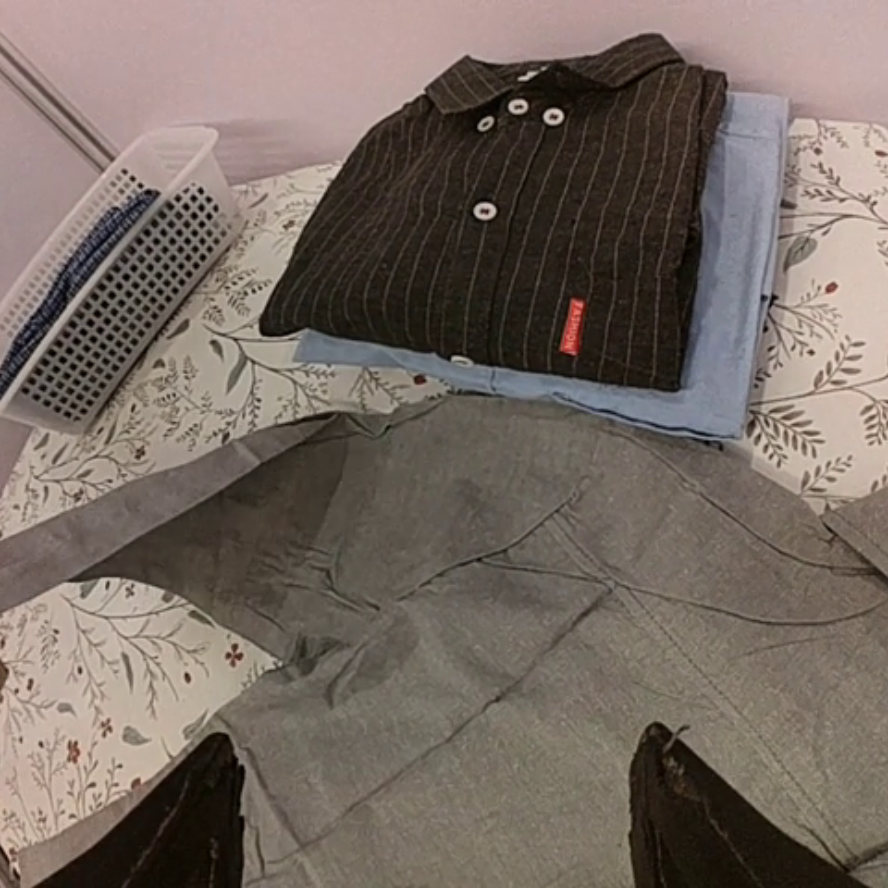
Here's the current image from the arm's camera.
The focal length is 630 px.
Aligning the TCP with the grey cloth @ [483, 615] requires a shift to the right.
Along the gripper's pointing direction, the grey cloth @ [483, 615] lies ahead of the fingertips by 15.9 cm.
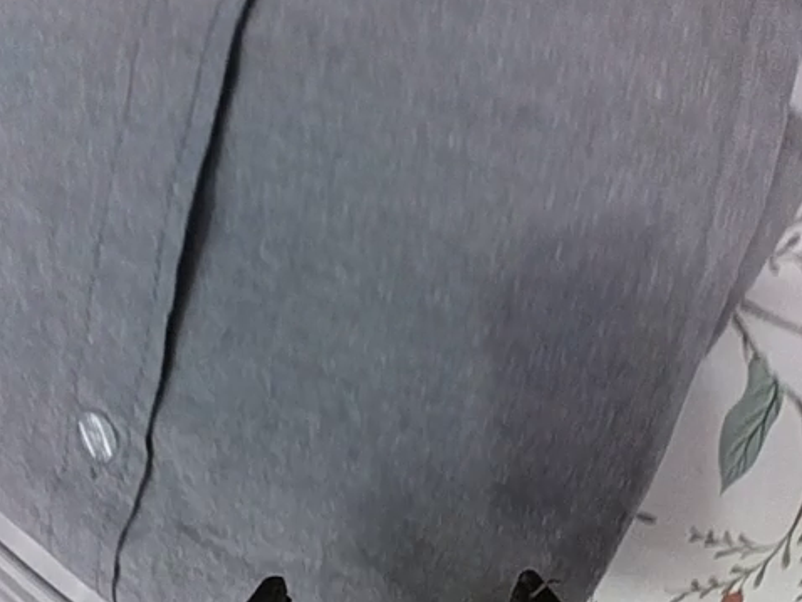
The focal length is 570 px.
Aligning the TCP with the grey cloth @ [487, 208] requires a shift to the right.
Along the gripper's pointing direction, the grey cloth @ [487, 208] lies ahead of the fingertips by 2.9 cm.
